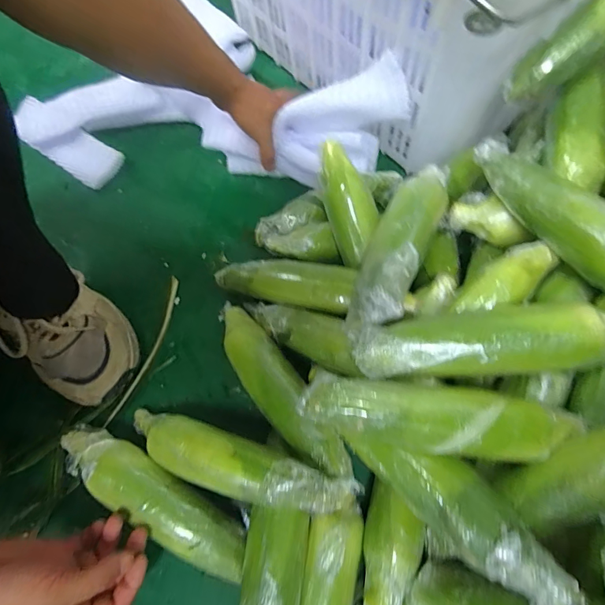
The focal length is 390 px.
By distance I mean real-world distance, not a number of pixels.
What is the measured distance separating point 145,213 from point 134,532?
41.6 centimetres

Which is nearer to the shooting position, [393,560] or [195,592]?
[393,560]

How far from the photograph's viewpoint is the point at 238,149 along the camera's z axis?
578 millimetres

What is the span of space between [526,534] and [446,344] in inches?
5.74

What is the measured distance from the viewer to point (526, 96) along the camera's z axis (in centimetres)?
39.8

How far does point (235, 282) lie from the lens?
1.610 ft

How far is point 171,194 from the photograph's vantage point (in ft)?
1.94

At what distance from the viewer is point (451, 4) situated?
14.52 inches

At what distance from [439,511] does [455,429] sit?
0.07 m

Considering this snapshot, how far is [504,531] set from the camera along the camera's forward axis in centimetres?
28.4

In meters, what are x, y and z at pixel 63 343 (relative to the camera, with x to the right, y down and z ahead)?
(-0.262, 0.045, 0.425)

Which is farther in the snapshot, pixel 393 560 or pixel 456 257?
pixel 456 257

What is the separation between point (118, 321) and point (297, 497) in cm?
29.2

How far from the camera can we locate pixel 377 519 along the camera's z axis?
370mm

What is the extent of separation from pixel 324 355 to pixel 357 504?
15.3 cm

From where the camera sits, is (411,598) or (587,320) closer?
(587,320)

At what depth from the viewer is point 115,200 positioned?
0.59 meters

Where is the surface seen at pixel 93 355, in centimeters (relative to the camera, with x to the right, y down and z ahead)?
(-23.2, 5.9, 43.2)

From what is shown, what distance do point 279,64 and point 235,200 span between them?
1.004 ft

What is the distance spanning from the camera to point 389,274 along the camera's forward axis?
368 mm

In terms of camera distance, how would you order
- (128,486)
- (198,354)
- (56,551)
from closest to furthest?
(56,551) → (128,486) → (198,354)

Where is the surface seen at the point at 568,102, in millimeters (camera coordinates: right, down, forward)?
(268, -201, 390)

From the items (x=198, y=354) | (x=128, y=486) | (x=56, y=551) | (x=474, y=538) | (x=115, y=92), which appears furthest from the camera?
(x=115, y=92)
